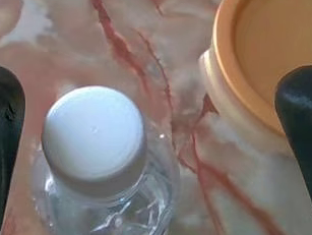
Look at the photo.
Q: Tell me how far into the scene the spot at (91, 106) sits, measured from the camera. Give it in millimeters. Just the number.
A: 111
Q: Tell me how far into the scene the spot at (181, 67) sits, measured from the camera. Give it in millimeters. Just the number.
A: 274
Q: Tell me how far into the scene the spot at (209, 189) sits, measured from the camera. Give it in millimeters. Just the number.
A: 240
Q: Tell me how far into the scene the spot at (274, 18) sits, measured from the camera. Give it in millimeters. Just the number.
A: 230
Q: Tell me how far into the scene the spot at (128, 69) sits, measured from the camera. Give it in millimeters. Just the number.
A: 271
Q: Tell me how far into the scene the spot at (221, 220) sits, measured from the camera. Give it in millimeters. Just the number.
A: 233
